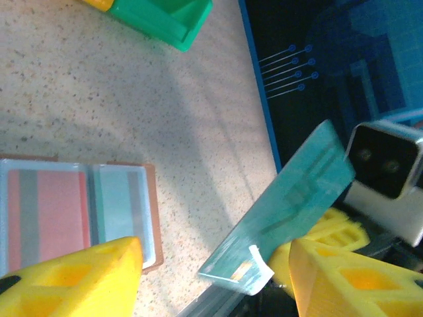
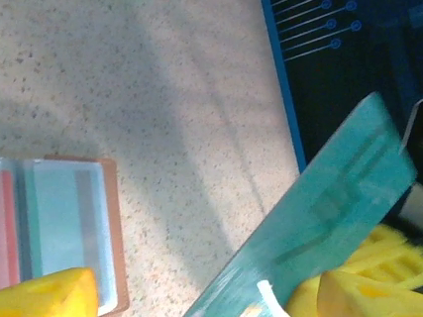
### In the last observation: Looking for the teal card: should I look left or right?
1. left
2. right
2.

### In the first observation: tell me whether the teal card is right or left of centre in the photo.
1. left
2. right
2.

